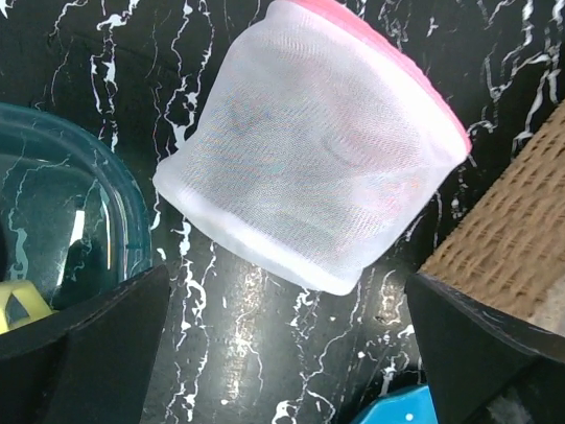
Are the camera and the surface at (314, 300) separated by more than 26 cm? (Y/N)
Y
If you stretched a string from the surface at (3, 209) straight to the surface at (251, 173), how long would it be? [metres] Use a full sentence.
The Euclidean distance from the surface at (3, 209) to the surface at (251, 173) measures 0.228 m.
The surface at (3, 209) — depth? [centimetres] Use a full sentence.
The surface at (3, 209) is at a depth of 32.4 cm.
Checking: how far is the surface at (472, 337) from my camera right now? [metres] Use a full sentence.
The range from the camera to the surface at (472, 337) is 0.089 m.
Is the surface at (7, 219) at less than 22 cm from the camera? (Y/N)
N
